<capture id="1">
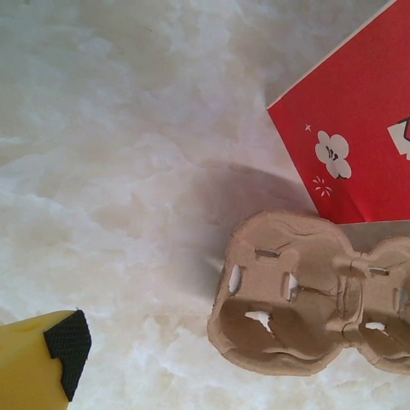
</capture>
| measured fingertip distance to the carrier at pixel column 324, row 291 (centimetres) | 17 |
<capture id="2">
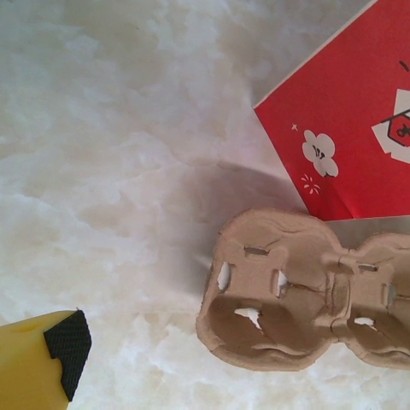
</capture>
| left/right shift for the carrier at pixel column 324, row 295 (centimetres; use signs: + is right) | 5 |
